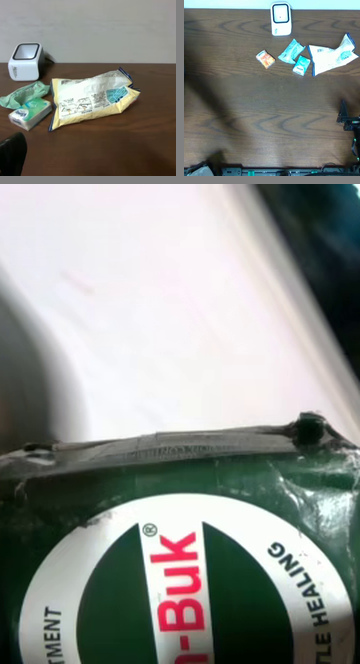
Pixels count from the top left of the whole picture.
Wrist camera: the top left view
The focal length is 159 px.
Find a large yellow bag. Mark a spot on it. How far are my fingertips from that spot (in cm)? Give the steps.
Where the fingertips would meet: at (103, 145), depth ≈ 9.5 cm
Large yellow bag: at (91, 100), depth ≈ 32.8 cm
Ahead = object depth − fingertip depth = 32.8 − 9.5 = 23.3 cm
Right of the fingertips ≈ -2.7 cm
Down from the fingertips ≈ -0.9 cm
Distance = √(ahead² + right² + down²) = √(23.3² + (-2.7)² + (-0.9)²) = 23.5 cm
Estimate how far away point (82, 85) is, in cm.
33.5
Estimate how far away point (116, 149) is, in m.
0.277
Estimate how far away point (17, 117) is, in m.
0.309
